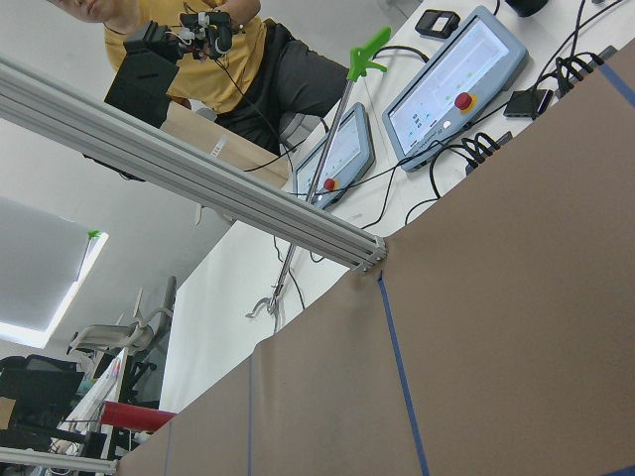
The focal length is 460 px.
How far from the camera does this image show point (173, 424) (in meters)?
1.19

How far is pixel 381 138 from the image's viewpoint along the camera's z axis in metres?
1.07

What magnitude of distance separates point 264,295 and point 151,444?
51.4 centimetres

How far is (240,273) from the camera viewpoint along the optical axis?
4.743 ft

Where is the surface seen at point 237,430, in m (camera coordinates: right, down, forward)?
(-0.162, 0.389, 0.917)

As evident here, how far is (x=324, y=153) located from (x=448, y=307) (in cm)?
62.7

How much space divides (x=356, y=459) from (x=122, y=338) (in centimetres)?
265.0

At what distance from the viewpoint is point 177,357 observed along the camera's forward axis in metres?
1.63

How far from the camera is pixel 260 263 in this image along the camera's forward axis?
135.8cm

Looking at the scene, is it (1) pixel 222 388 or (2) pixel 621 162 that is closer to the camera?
(2) pixel 621 162

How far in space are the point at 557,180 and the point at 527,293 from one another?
13.7cm

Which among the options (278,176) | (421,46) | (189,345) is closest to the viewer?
(421,46)

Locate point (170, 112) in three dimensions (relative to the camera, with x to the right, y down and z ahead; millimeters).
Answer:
(-403, -337, 1245)

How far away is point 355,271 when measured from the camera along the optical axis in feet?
2.46

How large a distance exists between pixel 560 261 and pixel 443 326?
16.6cm

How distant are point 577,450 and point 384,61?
3.323 ft

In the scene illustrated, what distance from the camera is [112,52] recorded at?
1535 millimetres

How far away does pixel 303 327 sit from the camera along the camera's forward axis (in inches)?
33.66

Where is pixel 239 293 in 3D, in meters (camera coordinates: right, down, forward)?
(-0.241, 0.173, 1.399)

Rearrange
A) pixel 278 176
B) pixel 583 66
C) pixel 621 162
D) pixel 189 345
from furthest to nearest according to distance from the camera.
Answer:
pixel 189 345
pixel 278 176
pixel 583 66
pixel 621 162

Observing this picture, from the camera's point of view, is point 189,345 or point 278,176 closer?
point 278,176

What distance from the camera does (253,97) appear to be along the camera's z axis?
5.388 feet

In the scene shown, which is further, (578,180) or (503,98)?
(503,98)
